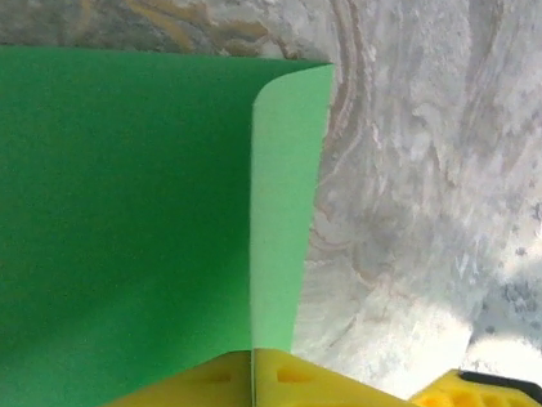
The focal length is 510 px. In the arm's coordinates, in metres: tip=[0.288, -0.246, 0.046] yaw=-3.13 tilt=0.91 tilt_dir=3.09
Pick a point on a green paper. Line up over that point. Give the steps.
Green paper: pixel (129, 180)
Where the gripper would land: (148, 313)
Gap right in the picture: about 0.000 m
Gap up in the picture: about 0.031 m
Picture right, in the arm's axes = (cos(yaw), sin(yaw)) = (cos(-3.13), sin(-3.13)) = (-1.000, -0.012)
Picture up, in the arm's axes = (-sin(yaw), cos(yaw)) = (0.012, -1.000)
Move = gap right * picture right + gap up * picture up = 0.000 * (-1.000, -0.012) + 0.031 * (0.012, -1.000) = (0.000, -0.031) m
New position = tip + move = (0.288, -0.246) + (0.000, -0.031) = (0.288, -0.277) m
Length of the move = sqrt(0.000^2 + (-0.031)^2) = 0.031 m
Already lined up (within 0.02 m)? 0.031 >= 0.02, so no
